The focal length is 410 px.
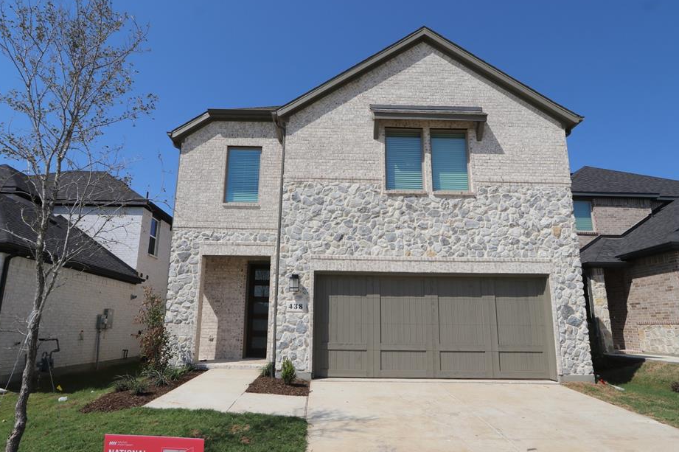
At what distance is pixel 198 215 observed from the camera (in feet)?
36.9

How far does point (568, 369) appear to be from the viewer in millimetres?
9613

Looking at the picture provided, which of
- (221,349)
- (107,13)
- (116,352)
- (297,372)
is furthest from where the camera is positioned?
(116,352)

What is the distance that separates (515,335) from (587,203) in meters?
10.6

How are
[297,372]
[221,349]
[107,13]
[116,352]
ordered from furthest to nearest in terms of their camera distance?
[116,352]
[221,349]
[297,372]
[107,13]

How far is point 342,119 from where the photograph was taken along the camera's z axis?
10.8 metres

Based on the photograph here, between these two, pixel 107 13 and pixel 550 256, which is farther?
pixel 550 256

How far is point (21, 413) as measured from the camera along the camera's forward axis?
4059 millimetres

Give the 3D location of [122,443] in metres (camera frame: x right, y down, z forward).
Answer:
(-1.56, 1.56, 2.90)

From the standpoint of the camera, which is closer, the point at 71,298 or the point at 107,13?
the point at 107,13

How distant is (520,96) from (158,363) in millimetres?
11399

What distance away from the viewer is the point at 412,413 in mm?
6753

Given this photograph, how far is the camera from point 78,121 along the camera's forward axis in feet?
16.3

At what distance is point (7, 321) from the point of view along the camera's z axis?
921 cm

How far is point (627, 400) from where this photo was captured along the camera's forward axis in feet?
26.6

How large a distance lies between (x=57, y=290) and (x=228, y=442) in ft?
29.0

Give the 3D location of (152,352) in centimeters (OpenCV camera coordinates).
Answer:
(-440, 299, 959)

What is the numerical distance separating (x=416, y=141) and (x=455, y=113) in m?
1.16

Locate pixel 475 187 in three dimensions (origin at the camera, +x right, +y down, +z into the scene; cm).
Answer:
(345, -97, 1050)

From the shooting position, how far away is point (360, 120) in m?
10.8

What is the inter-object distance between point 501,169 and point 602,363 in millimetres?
6711

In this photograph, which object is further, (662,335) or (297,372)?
(662,335)

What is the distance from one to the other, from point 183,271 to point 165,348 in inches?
78.5
